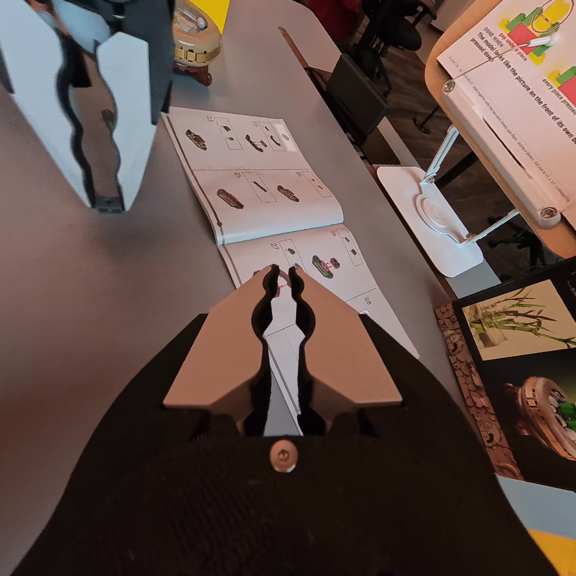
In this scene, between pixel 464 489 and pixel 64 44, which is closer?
pixel 464 489

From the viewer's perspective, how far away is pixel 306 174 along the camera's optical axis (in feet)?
1.102

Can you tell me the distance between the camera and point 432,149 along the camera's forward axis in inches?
100.35

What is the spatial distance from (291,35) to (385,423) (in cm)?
72.5

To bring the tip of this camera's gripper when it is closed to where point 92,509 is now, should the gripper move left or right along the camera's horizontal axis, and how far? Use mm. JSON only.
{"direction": "left", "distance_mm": 36}

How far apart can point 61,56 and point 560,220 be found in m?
0.438

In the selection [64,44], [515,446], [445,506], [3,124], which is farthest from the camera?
[515,446]

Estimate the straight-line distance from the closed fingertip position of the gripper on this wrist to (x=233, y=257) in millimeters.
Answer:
100

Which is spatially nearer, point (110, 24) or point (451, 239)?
point (110, 24)

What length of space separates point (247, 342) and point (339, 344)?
31 mm

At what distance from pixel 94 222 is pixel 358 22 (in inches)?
150.72

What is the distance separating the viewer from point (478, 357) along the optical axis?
280 mm

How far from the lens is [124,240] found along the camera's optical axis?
204 mm

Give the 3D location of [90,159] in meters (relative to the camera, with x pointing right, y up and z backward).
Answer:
(-0.180, 0.117, -0.220)

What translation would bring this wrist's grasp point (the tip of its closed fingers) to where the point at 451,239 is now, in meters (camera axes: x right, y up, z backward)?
(0.292, 0.072, -0.276)

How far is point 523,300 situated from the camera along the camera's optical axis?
0.249 metres

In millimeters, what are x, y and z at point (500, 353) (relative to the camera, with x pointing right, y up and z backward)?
(231, -71, -263)

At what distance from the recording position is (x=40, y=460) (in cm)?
13.6

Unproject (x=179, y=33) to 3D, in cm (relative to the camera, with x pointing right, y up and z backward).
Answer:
(-11.8, 27.7, -26.3)

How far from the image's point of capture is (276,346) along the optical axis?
0.724 feet

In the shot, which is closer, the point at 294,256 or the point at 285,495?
the point at 285,495

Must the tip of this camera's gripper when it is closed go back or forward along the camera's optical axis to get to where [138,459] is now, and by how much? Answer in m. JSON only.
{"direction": "back", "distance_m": 0.100}

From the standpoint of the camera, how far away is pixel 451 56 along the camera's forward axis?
11.81 inches

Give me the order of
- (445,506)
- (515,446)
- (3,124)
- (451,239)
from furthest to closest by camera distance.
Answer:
(451,239) > (515,446) > (3,124) > (445,506)

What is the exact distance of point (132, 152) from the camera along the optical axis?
0.160m

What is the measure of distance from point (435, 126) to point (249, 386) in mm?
3859

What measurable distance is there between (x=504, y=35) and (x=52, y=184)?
48.9cm
